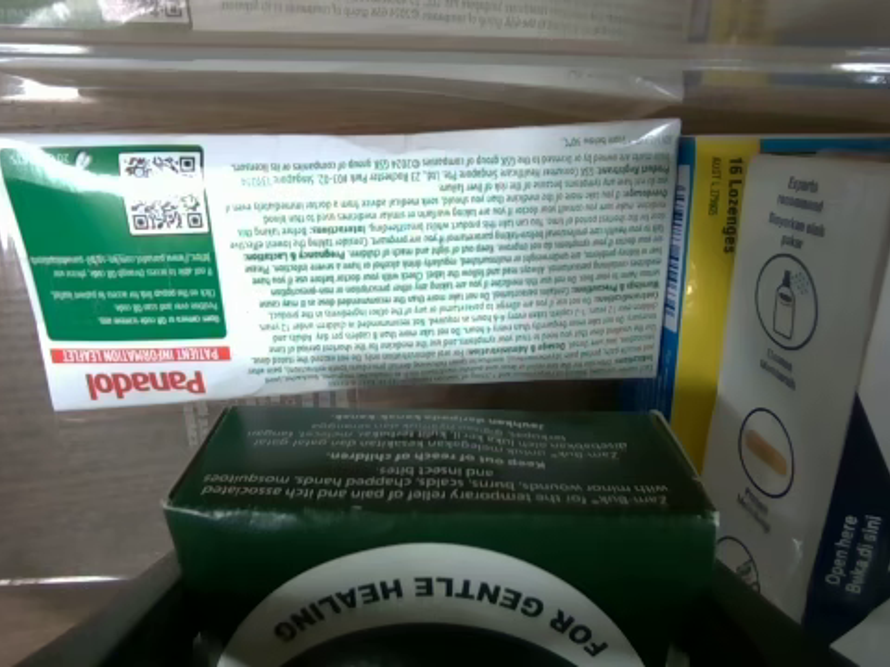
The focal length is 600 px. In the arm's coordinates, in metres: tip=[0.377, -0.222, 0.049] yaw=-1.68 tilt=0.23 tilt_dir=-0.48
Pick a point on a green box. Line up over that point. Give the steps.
Green box: pixel (438, 536)
Spot straight below the gripper: (439, 547)
Gap right in the image ≈ -0.003 m
Gap up in the image ≈ 0.018 m
Image right, in the arm's axes = (cos(yaw), sin(yaw)) = (cos(-1.68), sin(-1.68)) = (-0.109, -0.994)
Image up, in the arm's axes = (-sin(yaw), cos(yaw)) = (0.994, -0.109)
Move = gap right × image right + gap up × image up = -0.003 × (-0.109, -0.994) + 0.018 × (0.994, -0.109) = (0.018, 0.001) m
Goal = tip + move = (0.377, -0.222) + (0.018, 0.001) = (0.395, -0.221) m
Distance to move = √(0.018² + 0.001²) = 0.018 m
Lined up before the move (within 0.02 m)? 0.018 < 0.02, so yes
